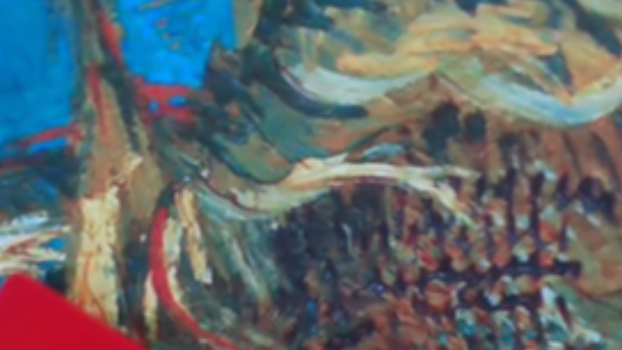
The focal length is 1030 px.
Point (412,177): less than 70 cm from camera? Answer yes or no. yes
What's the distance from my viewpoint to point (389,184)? roughly 32.8 cm
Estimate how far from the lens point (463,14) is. roughly 33.5 cm
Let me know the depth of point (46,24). roughly 32.8 cm
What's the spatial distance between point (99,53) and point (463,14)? roughly 11.5 cm
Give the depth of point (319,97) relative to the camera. roughly 33.0 cm
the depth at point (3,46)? roughly 32.6 cm
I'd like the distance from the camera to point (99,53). roughly 32.8 cm
